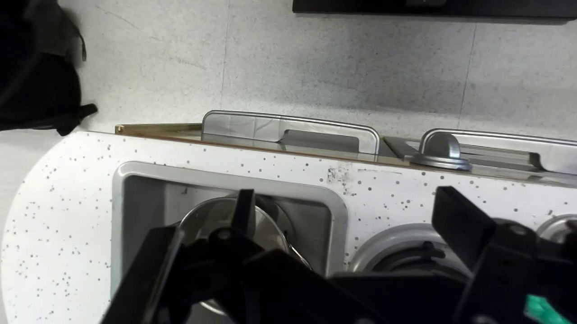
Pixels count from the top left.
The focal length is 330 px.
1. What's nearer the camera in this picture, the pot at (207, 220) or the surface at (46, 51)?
pot at (207, 220)
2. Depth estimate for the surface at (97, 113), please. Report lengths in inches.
40.5
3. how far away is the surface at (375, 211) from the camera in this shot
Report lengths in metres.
0.294
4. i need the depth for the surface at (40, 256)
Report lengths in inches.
15.7
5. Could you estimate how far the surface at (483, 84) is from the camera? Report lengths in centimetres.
77.6
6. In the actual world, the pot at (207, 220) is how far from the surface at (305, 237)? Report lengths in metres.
0.111
